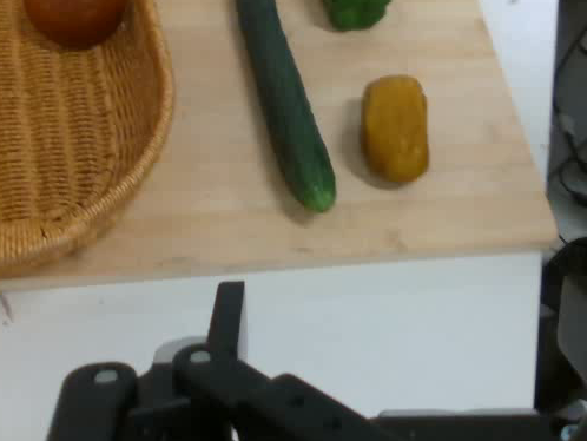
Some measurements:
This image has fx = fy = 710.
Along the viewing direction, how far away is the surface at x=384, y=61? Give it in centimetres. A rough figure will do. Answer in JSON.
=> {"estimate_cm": 65}
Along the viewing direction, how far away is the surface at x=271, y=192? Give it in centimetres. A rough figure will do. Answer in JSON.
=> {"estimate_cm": 57}
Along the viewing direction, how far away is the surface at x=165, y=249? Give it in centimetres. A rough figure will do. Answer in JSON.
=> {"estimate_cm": 53}
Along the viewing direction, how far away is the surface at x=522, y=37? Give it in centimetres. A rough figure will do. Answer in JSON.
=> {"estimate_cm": 69}
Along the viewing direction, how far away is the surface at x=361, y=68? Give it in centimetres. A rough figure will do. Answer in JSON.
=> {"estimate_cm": 64}
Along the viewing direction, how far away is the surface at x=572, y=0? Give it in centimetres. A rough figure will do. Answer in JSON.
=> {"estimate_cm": 161}
